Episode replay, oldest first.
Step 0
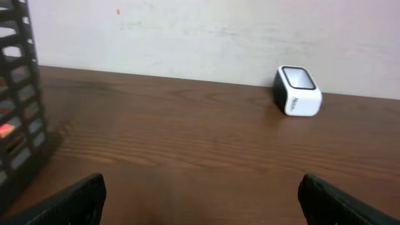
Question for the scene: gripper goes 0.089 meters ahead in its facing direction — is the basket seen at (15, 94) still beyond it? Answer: yes
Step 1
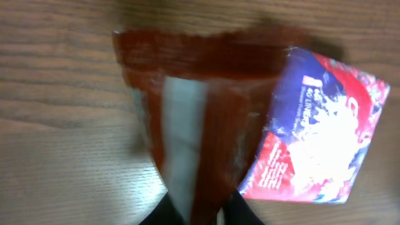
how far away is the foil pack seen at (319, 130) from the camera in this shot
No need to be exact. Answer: 0.16 meters
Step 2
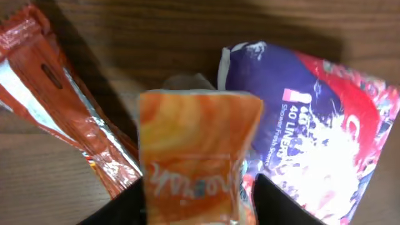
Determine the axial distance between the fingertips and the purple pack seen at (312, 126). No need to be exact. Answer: 0.02 meters
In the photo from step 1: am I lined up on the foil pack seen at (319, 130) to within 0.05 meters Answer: no
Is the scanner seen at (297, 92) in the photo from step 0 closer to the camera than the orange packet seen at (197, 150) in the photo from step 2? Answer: no
